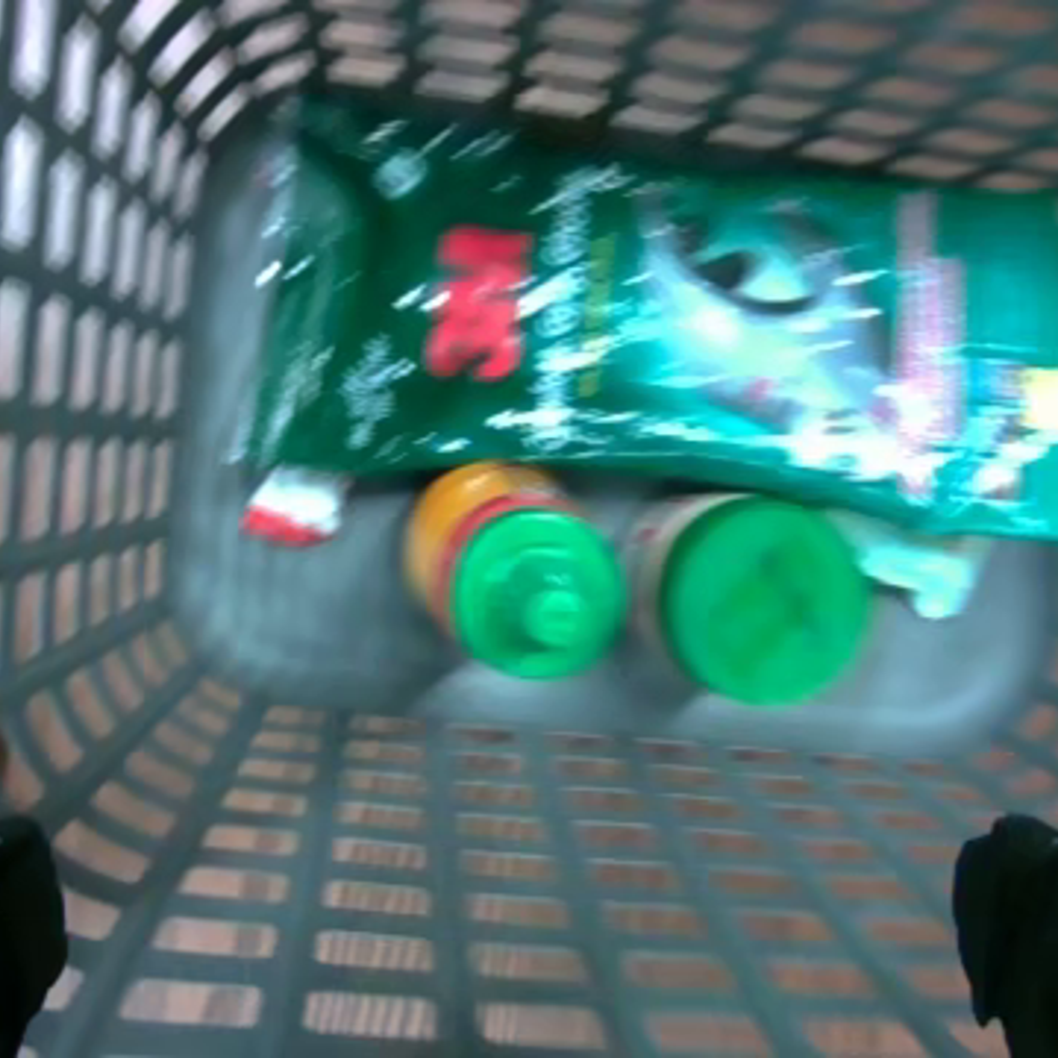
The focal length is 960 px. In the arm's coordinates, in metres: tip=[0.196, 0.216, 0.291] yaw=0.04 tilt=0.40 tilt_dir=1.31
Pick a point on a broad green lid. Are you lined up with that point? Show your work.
Broad green lid: at (536, 592)
Going straight down, the gripper lands at: (437, 592)
Offset right in the image ~ 0.026 m
Offset up in the image ~ 0.004 m
Image right, in the arm's axes = (cos(yaw), sin(yaw)) = (cos(0.04), sin(0.04)) = (0.999, 0.040)
Image up, in the arm's axes = (-sin(yaw), cos(yaw)) = (-0.040, 0.999)
Move = offset right * image right + offset up * image up = 0.026 * (0.999, 0.040) + 0.004 * (-0.040, 0.999) = (0.026, 0.005) m
Goal = tip + move = (0.196, 0.216) + (0.026, 0.005) = (0.222, 0.221) m
Length of the move = sqrt(0.026**2 + 0.005**2) = 0.026 m
Lined up (within 0.02 m)? 0.026 >= 0.02, so no
